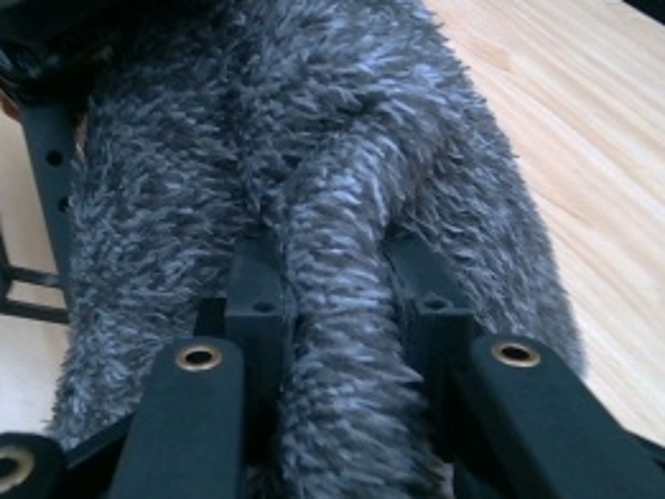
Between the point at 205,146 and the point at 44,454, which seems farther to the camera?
the point at 205,146

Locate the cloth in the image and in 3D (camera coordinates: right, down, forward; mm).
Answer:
(314, 113), at (-3, -23, 92)

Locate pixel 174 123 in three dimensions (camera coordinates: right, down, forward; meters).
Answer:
(-0.027, -0.022, 0.093)

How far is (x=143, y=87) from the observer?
9.4cm

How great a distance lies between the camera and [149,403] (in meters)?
0.06

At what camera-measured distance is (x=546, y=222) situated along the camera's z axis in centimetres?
30.4

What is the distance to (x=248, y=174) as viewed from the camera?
0.09 meters

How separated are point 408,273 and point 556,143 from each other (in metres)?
0.30

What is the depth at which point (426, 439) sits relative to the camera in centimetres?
7.9

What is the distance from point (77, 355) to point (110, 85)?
0.05 metres

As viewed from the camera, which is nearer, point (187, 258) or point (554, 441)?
point (554, 441)

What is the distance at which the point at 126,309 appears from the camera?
0.09 metres

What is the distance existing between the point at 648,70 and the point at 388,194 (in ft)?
1.39

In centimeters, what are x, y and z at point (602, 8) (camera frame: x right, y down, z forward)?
(22.7, -20.5, 48.3)

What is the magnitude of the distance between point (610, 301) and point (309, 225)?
0.772 feet

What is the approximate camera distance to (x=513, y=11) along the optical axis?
45.8 centimetres

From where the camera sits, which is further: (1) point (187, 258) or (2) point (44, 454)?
(1) point (187, 258)

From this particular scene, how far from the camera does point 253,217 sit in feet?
0.31
